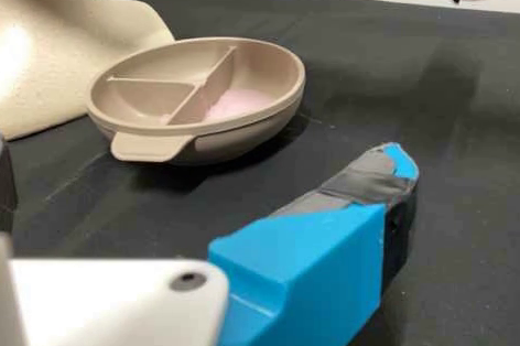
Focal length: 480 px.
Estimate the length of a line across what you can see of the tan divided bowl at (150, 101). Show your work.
True size: about 16.5 cm
Edges: (88, 100), (300, 100)
Apparent size = 300 - 88 = 212 px
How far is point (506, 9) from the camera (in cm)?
64.5
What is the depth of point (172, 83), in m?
0.407
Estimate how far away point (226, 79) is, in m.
0.456
